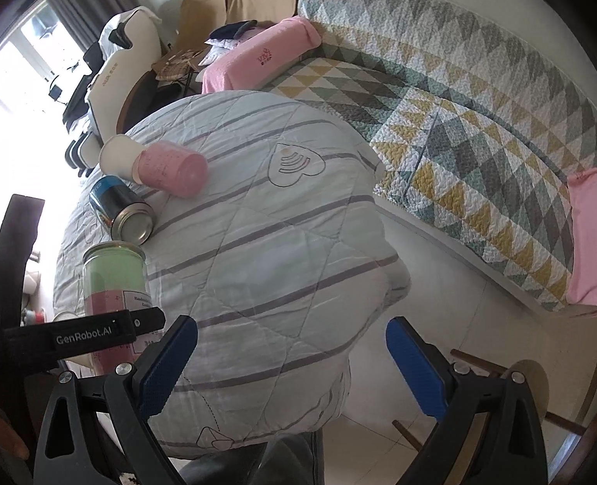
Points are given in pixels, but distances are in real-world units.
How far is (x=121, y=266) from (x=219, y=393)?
0.480 ft

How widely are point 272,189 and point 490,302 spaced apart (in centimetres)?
106.9

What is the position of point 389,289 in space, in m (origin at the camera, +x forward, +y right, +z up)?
(0.263, 0.107, -0.054)

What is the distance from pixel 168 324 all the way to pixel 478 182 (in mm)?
824

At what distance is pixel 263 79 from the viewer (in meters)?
0.801

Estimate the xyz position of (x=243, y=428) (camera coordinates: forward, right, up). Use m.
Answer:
(0.174, -0.051, -0.178)

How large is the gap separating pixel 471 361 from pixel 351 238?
762mm

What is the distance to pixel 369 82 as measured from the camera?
2.625 ft

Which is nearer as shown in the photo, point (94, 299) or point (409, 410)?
point (94, 299)

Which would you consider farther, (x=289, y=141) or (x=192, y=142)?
(x=192, y=142)

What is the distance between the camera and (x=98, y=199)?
226 millimetres

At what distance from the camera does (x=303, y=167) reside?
0.836 ft

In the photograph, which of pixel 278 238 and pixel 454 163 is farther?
pixel 454 163

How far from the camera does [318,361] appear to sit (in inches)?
7.53

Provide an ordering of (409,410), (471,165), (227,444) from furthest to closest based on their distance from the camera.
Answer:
(409,410) → (471,165) → (227,444)

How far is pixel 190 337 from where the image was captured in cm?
9.8

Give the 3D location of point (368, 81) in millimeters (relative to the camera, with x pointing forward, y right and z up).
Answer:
(803, 298, 675)

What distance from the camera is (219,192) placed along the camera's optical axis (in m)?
0.262

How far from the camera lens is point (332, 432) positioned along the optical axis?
701 mm

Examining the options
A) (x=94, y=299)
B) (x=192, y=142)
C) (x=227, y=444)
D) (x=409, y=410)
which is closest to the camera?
(x=94, y=299)

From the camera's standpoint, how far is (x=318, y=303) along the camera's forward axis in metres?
0.205

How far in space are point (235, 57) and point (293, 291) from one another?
893 millimetres

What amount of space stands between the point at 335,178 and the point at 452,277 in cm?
88.1
